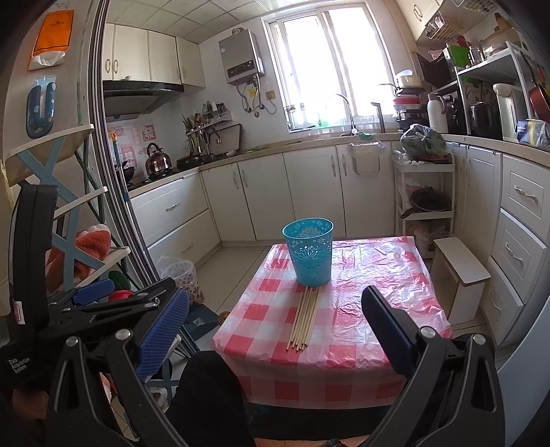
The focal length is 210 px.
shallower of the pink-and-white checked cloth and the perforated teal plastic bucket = pink-and-white checked cloth
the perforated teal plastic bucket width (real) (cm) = 11.1
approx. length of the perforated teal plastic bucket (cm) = 19.1
